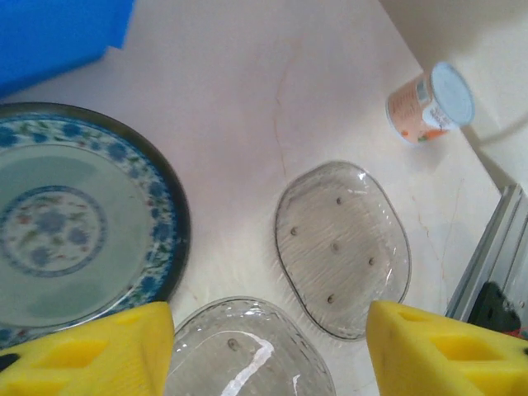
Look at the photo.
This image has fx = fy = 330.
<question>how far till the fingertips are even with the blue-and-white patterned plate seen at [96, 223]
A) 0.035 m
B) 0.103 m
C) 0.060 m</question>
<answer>B)</answer>
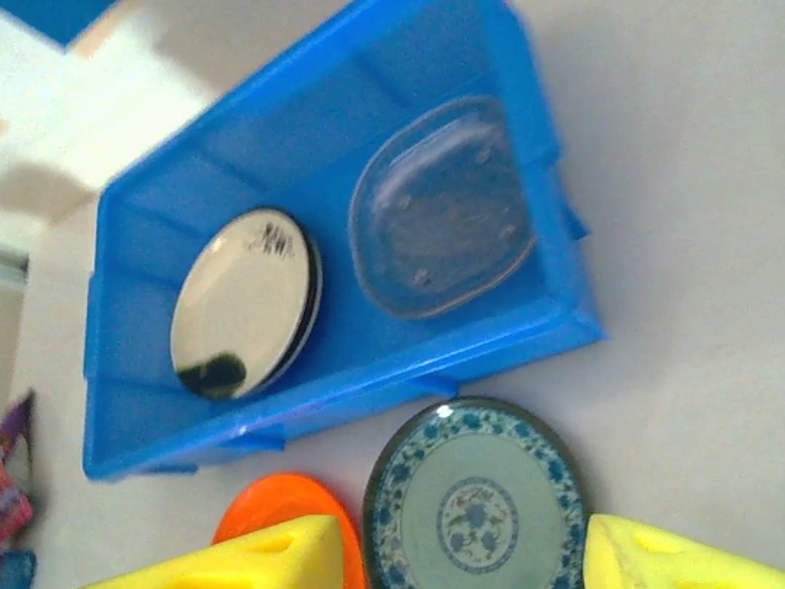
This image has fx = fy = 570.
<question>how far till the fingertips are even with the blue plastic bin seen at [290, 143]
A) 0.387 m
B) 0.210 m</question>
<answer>A)</answer>
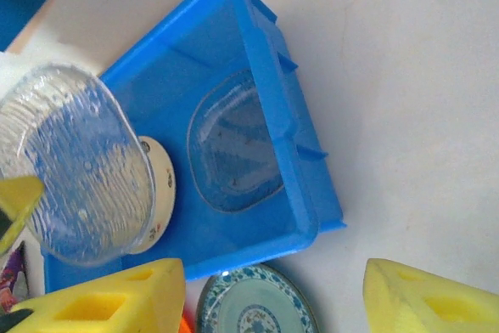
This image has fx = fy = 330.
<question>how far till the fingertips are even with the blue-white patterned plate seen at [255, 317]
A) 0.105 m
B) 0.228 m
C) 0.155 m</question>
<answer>C)</answer>
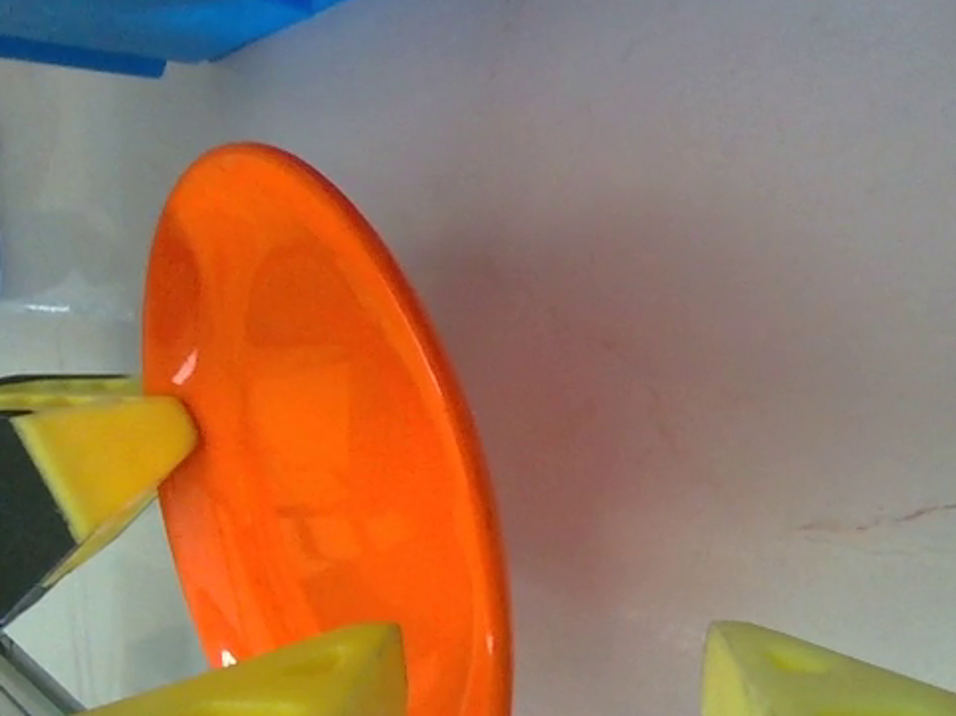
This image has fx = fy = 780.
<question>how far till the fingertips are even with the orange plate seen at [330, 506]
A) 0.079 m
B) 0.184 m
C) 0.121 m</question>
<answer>A)</answer>
